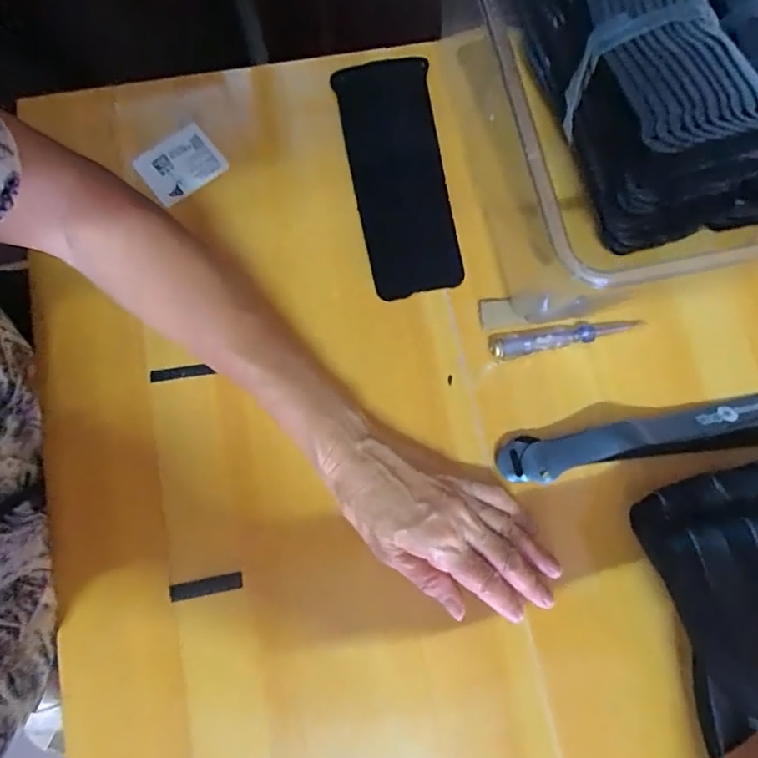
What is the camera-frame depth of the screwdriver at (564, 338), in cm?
39.7
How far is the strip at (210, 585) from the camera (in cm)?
35.8
